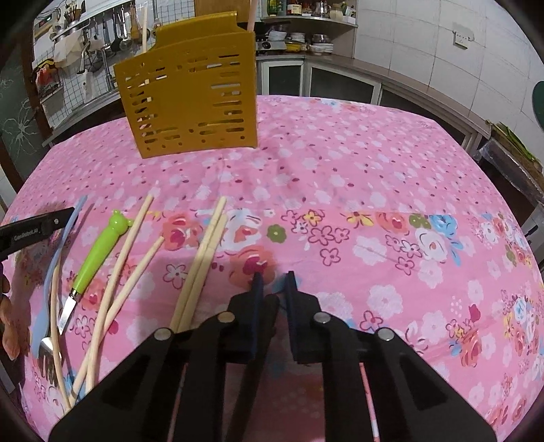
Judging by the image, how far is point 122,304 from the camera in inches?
4.32

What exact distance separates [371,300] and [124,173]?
0.901 feet

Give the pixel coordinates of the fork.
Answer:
(51, 272)

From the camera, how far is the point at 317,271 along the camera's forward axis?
130mm

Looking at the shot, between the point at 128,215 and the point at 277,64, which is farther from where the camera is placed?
the point at 277,64

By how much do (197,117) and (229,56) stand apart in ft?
0.242

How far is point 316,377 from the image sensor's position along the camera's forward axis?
89 mm

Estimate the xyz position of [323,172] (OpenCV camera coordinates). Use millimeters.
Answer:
(49, -48, 191)

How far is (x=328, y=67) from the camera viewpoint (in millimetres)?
898

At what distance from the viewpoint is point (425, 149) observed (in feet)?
0.806

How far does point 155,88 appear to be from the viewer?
15.6 centimetres

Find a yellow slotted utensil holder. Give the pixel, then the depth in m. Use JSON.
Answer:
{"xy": [194, 99], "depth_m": 0.174}

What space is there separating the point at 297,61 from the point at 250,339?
138.5 cm

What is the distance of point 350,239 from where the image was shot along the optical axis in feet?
0.475

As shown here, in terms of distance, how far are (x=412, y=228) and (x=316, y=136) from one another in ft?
0.510

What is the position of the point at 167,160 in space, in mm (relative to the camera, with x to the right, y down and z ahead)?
(-119, -71, 209)

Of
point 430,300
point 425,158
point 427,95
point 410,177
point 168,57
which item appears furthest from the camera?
point 427,95

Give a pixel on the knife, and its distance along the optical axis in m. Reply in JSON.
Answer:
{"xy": [99, 252], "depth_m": 0.125}

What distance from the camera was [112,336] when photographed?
94 millimetres

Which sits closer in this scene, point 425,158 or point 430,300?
point 430,300
